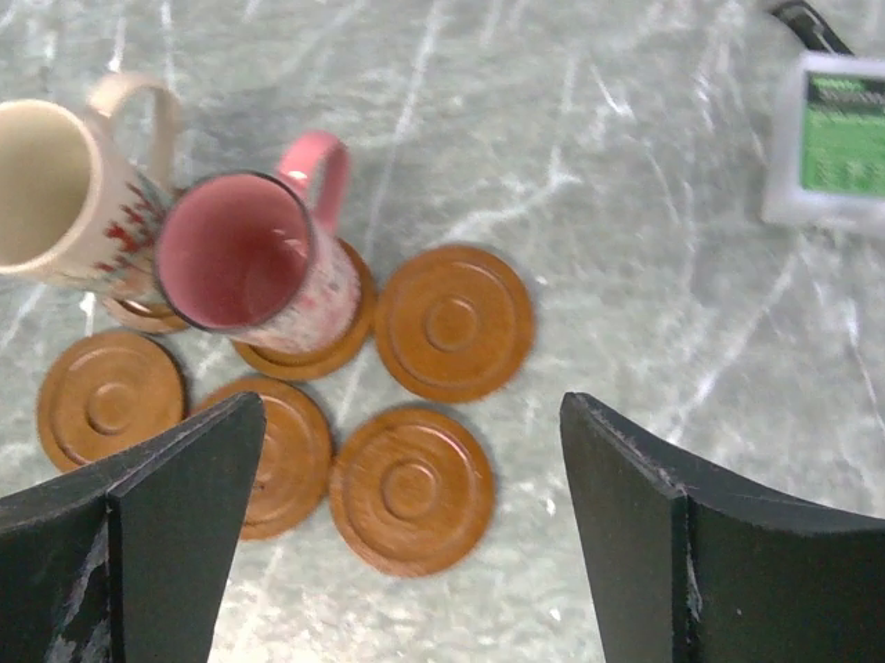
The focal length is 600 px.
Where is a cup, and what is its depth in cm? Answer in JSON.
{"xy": [257, 276], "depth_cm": 40.9}
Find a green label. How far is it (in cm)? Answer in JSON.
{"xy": [864, 131], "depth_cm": 37.6}
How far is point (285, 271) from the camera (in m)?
0.419
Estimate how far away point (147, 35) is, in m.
0.479
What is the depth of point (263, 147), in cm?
45.5
